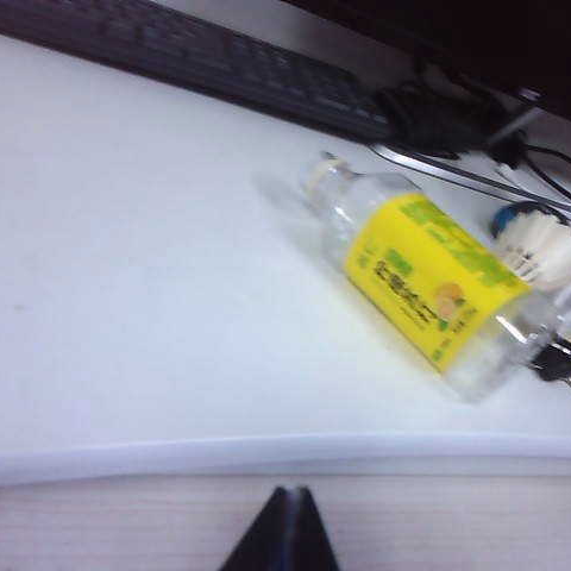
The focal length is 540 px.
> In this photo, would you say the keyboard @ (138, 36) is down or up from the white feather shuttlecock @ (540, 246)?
up
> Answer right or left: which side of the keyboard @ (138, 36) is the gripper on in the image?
right
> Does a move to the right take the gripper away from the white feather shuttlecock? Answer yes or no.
No
